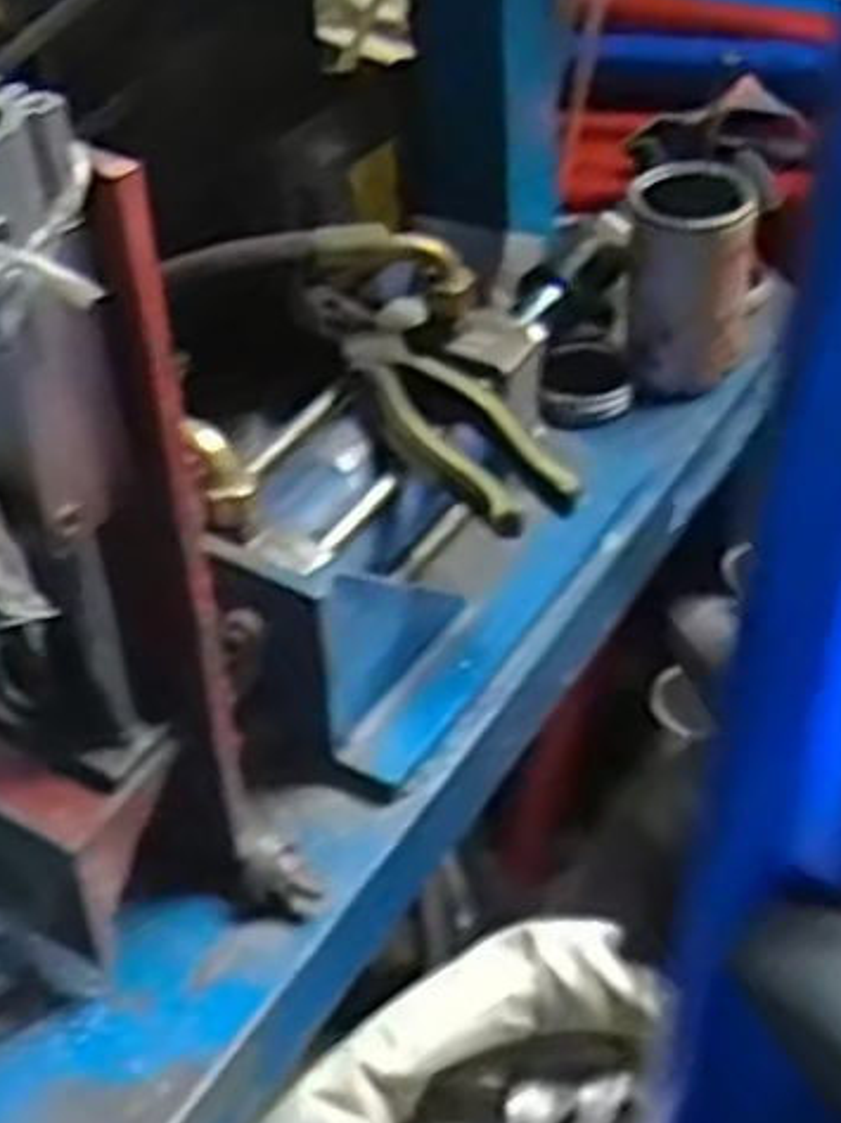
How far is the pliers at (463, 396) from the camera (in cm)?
71.3
